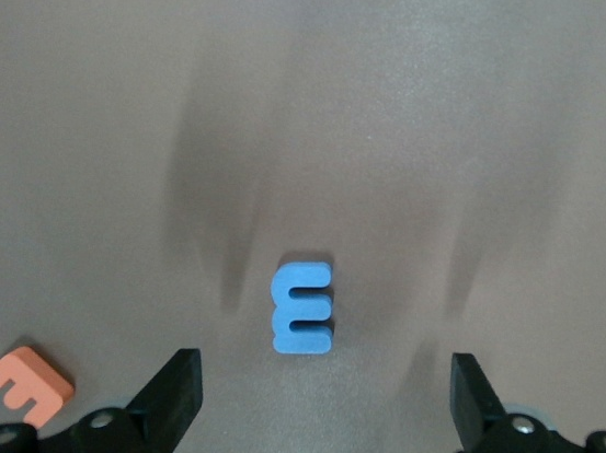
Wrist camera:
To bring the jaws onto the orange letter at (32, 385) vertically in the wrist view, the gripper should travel 1 centimetre down.
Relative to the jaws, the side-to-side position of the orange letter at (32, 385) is 12 centimetres to the left.
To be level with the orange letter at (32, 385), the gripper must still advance 1 centimetre.
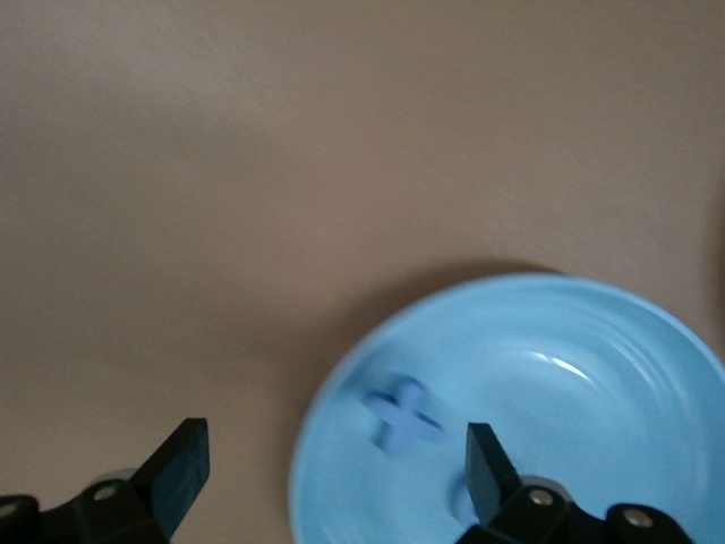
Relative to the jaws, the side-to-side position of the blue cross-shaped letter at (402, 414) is 3 centimetres to the right.
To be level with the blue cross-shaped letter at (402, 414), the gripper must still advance 4 centimetres.
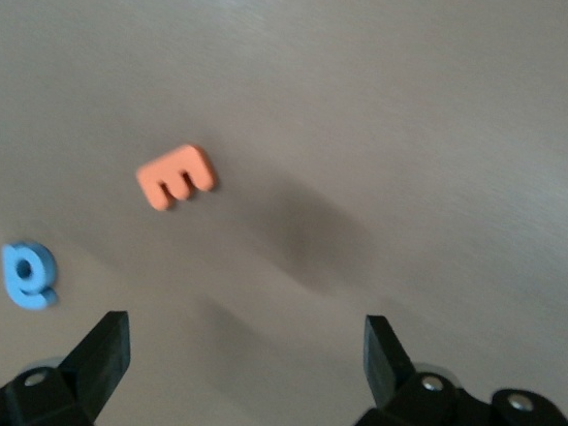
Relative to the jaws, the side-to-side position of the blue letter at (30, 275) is 12 centimetres to the left.
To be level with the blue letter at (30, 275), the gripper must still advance 4 centimetres.
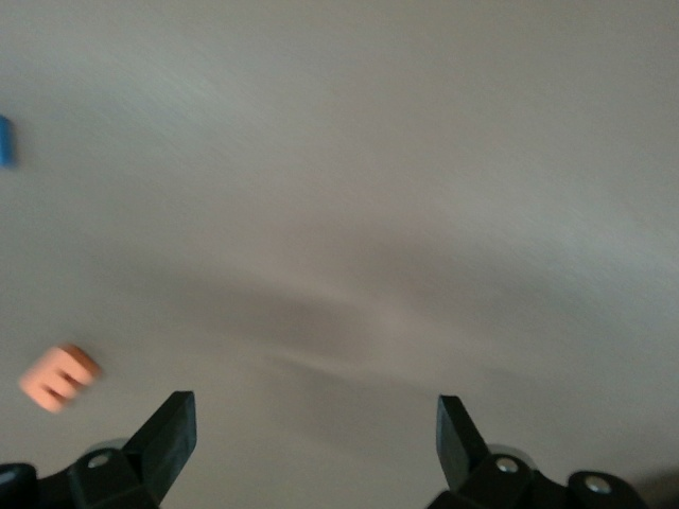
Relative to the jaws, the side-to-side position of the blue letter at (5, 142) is 15 centimetres to the left.
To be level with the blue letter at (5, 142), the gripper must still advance 4 centimetres.
